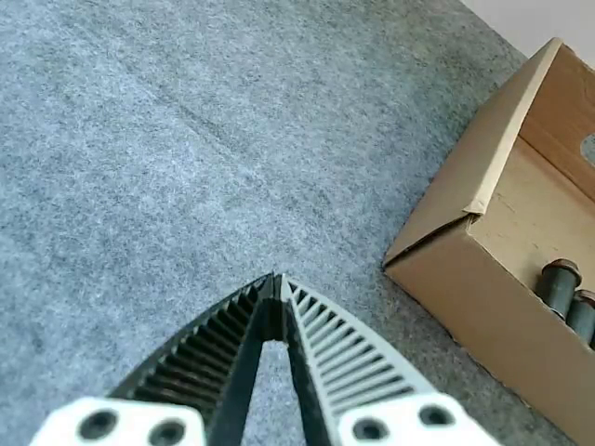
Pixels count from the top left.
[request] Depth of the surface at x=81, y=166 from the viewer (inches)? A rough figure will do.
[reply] 7 in.
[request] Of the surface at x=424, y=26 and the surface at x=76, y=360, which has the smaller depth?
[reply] The surface at x=76, y=360.
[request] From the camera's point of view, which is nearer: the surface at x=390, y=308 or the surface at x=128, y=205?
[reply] The surface at x=128, y=205.
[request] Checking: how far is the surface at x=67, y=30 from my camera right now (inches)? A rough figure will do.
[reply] 8 in.
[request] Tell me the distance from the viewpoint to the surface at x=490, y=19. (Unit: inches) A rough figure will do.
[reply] 15 in.
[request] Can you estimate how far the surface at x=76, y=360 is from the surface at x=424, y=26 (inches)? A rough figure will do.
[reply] 12 in.
